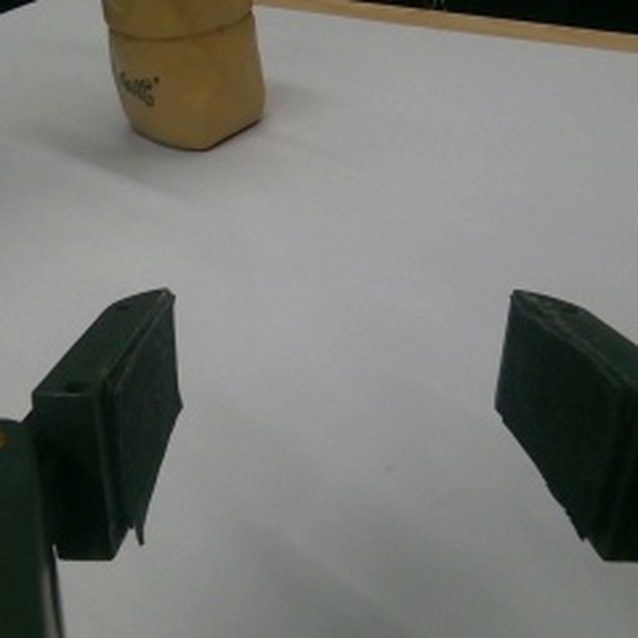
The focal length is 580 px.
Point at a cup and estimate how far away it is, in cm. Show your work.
Position in the image: (187, 70)
Endpoints: (115, 75), (261, 75)
Apparent size = 261 - 115 = 146 px
Actual size: about 7.5 cm
Distance from the camera = focal length * actual size / apparent size = 580 * 7.5 / 146 = 29.8 cm
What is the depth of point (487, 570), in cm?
13.7
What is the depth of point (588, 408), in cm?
7.8
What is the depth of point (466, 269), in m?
0.217
